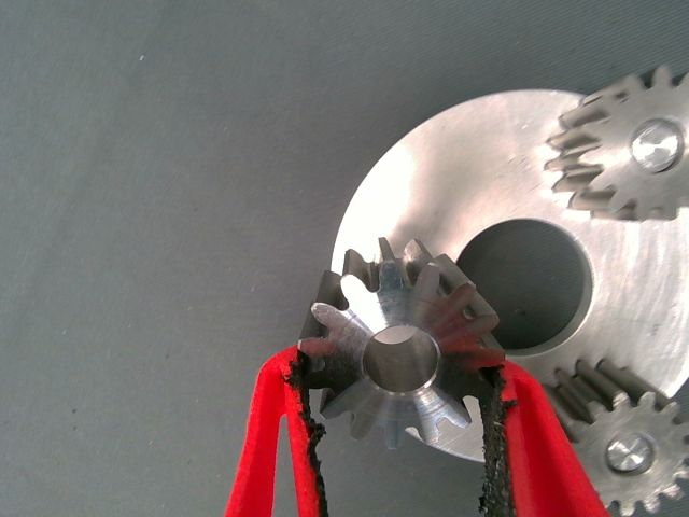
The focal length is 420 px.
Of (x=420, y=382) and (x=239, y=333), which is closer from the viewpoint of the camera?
(x=420, y=382)

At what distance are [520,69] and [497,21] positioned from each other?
18mm

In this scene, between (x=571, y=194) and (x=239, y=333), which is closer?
(x=571, y=194)

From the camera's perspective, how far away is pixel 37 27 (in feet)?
0.505

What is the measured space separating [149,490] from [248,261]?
0.110m

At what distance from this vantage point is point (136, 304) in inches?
6.55

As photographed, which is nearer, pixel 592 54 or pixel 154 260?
pixel 592 54

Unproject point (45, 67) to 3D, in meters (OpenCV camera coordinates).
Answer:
(-0.115, -0.073, 0.156)

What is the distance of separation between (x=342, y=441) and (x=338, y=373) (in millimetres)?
94

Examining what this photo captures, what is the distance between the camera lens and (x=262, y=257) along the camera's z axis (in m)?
0.160

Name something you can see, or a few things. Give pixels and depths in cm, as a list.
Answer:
- gear [401,343]: 9.2 cm
- disc [474,173]: 14.2 cm

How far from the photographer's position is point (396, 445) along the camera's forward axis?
0.300ft

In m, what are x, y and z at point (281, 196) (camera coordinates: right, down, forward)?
(-0.026, -0.025, 0.156)

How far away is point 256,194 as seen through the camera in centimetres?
15.7

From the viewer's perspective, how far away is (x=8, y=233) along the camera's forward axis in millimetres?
166

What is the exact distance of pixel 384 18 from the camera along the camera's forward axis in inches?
5.74

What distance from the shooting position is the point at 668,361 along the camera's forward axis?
145mm

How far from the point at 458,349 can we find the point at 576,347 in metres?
0.087
